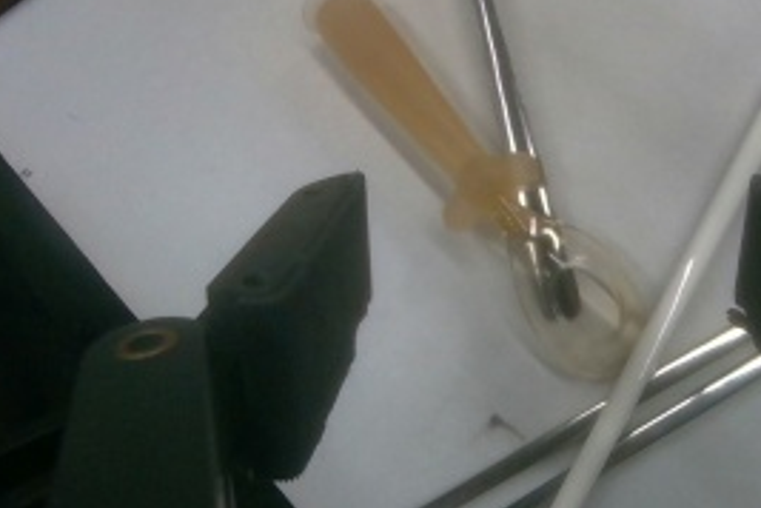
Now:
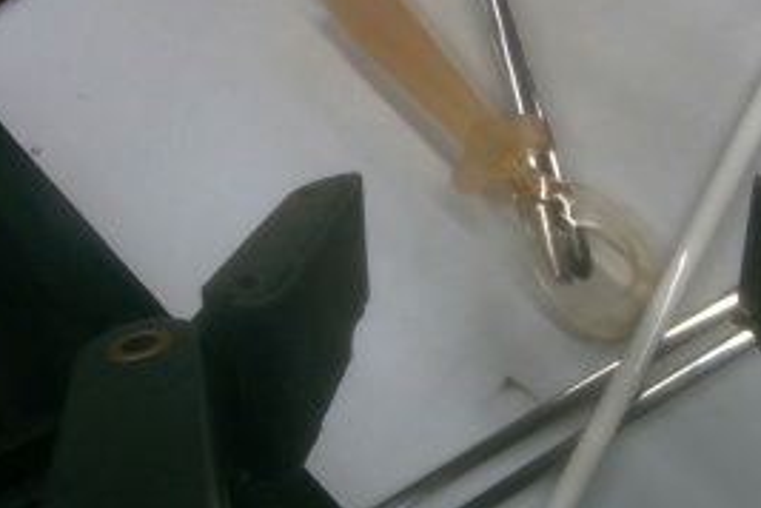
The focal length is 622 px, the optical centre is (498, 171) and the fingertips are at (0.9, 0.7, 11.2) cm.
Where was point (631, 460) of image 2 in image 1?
[616, 500]
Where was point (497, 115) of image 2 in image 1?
[489, 152]
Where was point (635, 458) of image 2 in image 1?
[621, 498]
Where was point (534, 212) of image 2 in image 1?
[523, 250]
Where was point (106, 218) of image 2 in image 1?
[96, 242]
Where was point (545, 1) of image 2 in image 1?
[540, 34]
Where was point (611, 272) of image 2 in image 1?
[599, 312]
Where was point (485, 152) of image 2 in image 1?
[476, 189]
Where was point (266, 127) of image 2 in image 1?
[258, 153]
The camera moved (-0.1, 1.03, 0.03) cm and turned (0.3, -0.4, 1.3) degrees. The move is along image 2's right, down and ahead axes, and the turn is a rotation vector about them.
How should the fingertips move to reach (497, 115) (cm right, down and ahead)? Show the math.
Same point in image 1: (489, 152)
Lens distortion: small
Without the rotation = (489, 152) rotated by (-0.3, 0.4, -1.3) degrees = (493, 155)
Shift in y = 155 - 115 = 40 px
Pixels from centre = 155 - 171 = -16 px
Depth = (focal length * move down - pixels from centre * move ahead) / shift = (622 * 1.03 - (-16) * 0.03) / 40 = (640.66 - (-0.48)) / 40 = 641.14 / 40 = 16.0 cm
Right of the camera = (x - centre x) * depth / focal length = (497 - 498) * 16.0 / 622 = 0.0 cm
Down from the camera = (y - centre y) * depth / focal length = (115 - 171) * 16.0 / 622 = -1.4 cm
Offset = (right, down, depth) - fingertips = (0.0, -1.4, 16.0) - (0.9, 0.7, 11.2) = (-0.9, -2.1, 4.8) cm
Between the fingers? no
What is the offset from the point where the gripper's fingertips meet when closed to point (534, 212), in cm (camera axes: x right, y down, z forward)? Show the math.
Same point in image 1: (523, 250)
Lens distortion: small
Without the rotation = (523, 250) rotated by (-0.3, 0.4, -1.3) degrees = (529, 253)
Shift in y = 253 - 212 = 41 px
Pixels from centre = 253 - 171 = 82 px
Depth = (focal length * move down - pixels from centre * move ahead) / shift = (622 * 1.03 - 82 * 0.03) / 41 = (640.66 - 2.46) / 41 = 638.2 / 41 = 15.6 cm
Right of the camera = (x - centre x) * depth / focal length = (534 - 498) * 15.6 / 622 = 0.9 cm
Down from the camera = (y - centre y) * depth / focal length = (212 - 171) * 15.6 / 622 = 1.0 cm
Offset = (right, down, depth) - fingertips = (0.9, 1.0, 15.6) - (0.9, 0.7, 11.2) = (0.0, 0.3, 4.4) cm
Between the fingers? no
